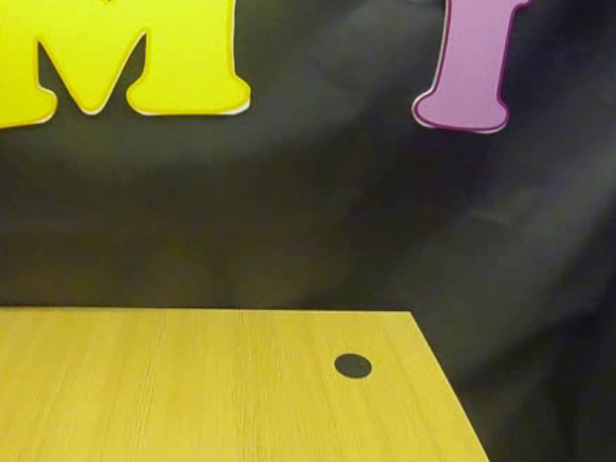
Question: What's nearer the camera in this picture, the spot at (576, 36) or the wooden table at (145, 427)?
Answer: wooden table at (145, 427)

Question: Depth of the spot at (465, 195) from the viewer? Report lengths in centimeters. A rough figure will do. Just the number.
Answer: 64

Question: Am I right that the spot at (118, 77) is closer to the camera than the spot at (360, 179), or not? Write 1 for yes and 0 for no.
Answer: 1

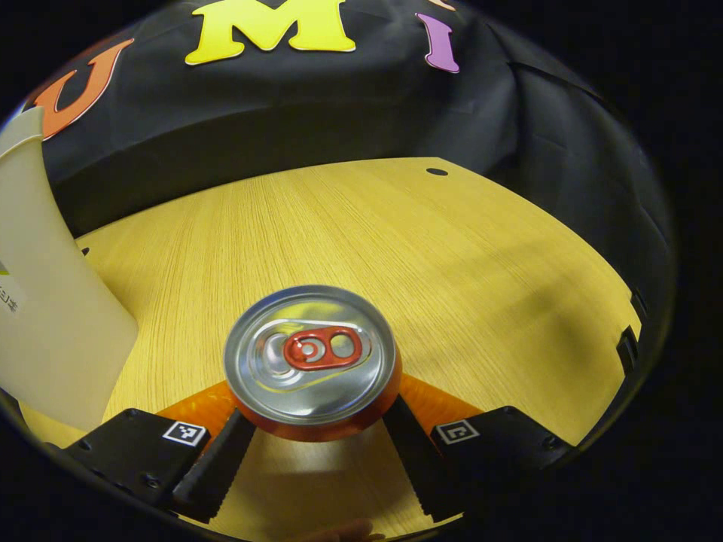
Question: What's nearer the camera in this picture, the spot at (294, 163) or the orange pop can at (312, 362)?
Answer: orange pop can at (312, 362)

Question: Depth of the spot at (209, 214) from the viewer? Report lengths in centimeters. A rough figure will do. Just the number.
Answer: 34

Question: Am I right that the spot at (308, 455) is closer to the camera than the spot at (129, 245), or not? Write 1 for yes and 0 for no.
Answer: 1

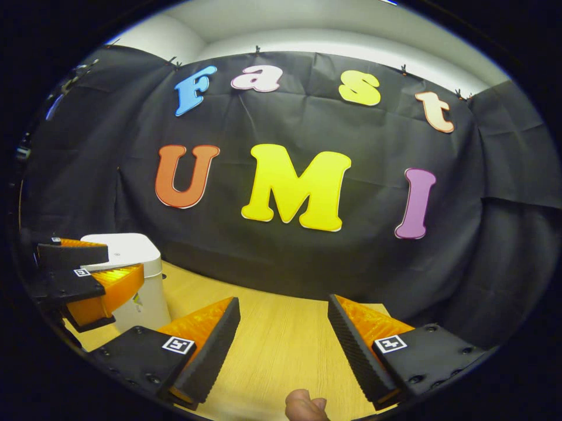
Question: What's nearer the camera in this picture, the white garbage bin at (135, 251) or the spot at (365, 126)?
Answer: white garbage bin at (135, 251)

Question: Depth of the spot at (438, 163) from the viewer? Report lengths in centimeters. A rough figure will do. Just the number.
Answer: 55

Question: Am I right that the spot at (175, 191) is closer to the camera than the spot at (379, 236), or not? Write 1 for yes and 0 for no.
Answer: 0

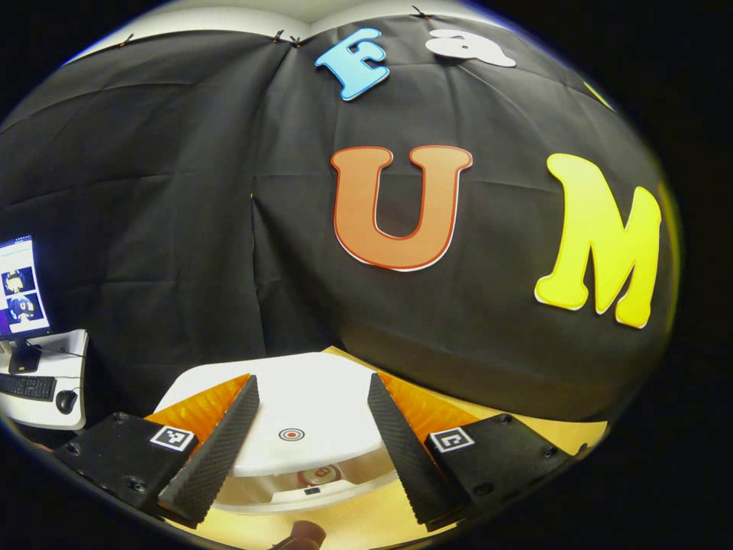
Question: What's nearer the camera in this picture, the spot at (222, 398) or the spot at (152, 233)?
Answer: spot at (222, 398)

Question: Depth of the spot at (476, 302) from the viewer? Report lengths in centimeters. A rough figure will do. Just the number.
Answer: 42

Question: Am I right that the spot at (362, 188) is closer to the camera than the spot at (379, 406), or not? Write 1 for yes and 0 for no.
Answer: 0

